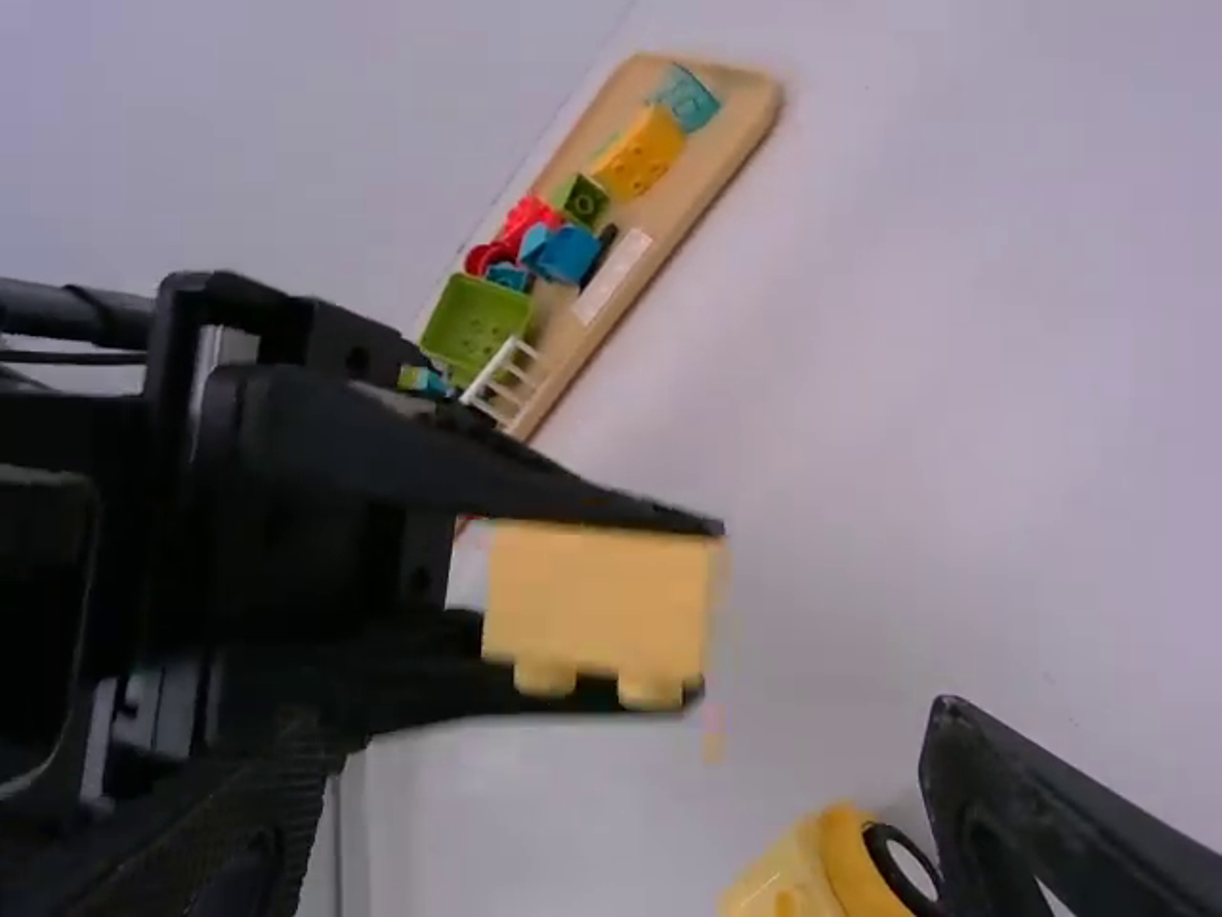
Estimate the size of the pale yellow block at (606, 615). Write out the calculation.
True span ≈ 3.2 cm
Opposite edges: (489, 604), (706, 625)
Apparent span = sqrt((706 - 489)^2 + (625 - 604)^2) = 218 px
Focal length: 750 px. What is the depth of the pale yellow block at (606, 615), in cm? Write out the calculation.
Distance = focal length * true span / apparent span = 750 * 3.2 / 218 = 11.0 cm
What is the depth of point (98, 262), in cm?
67.4
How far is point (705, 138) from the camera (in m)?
0.474
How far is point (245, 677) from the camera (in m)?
0.122
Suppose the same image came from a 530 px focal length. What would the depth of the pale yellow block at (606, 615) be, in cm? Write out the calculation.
Distance = focal length * true span / apparent span = 530 * 3.2 / 218 = 7.8 cm
